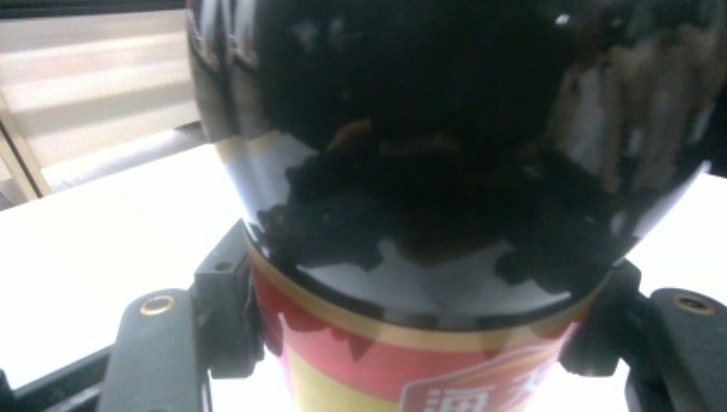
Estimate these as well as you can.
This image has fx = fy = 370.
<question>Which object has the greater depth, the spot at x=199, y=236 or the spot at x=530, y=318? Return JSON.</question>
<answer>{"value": "spot at x=199, y=236"}</answer>
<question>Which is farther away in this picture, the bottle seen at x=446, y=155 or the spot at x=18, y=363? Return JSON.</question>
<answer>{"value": "spot at x=18, y=363"}</answer>
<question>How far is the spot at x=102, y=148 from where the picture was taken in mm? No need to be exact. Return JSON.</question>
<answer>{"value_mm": 1284}</answer>
